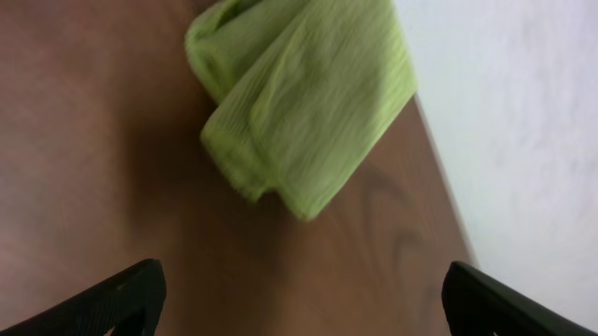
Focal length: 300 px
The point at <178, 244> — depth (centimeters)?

approximately 17.3cm

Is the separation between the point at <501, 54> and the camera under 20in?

yes

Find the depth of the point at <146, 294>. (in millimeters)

approximately 85mm

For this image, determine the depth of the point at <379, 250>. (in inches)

approximately 11.7in

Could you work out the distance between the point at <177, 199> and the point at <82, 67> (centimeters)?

approximately 7.7cm

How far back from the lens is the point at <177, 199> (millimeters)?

approximately 169mm

